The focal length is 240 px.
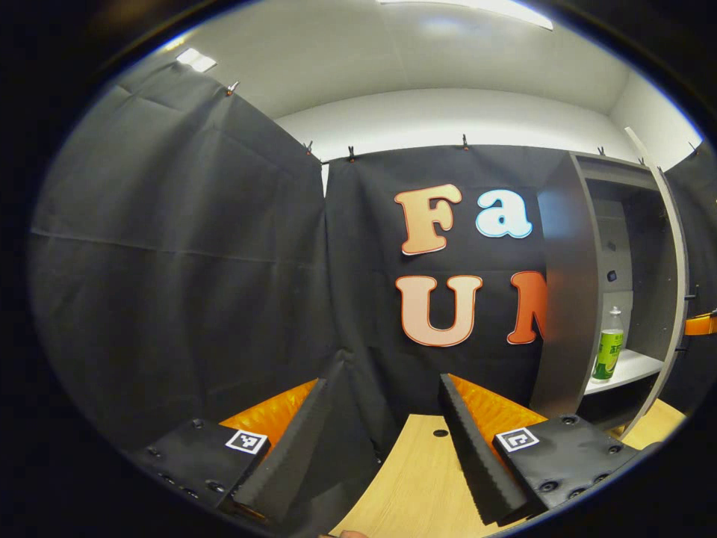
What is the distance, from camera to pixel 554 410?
36.3 cm

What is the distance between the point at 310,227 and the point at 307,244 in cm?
8.9

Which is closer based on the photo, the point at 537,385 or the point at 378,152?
the point at 537,385

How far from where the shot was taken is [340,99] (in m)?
1.942

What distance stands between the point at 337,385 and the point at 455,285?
0.684 m

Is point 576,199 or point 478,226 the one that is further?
point 478,226

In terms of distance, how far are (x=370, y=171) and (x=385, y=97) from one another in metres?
1.421

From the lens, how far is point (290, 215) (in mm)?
828

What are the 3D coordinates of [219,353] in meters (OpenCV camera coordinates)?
(-0.338, 0.224, 0.467)

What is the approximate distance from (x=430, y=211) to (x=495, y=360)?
2.446 ft

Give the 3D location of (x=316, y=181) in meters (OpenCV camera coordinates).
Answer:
(-0.204, -0.463, 1.037)

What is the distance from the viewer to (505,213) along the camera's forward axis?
80.7cm

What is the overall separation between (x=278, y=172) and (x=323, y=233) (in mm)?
385

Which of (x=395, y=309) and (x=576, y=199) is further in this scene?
(x=395, y=309)

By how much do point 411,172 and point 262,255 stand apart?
0.768 meters

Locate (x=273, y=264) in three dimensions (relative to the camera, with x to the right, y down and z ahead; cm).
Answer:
(-26.8, -1.8, 72.0)

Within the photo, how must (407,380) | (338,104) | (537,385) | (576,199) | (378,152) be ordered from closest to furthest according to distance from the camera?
(576,199) < (537,385) < (407,380) < (378,152) < (338,104)

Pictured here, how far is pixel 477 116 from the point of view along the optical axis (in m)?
1.314

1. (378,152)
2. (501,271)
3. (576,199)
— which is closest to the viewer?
(576,199)

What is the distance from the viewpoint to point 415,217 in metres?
0.963

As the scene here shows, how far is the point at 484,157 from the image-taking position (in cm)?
87.1

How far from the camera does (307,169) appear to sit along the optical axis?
96.2cm

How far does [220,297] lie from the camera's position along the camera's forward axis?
50.9cm
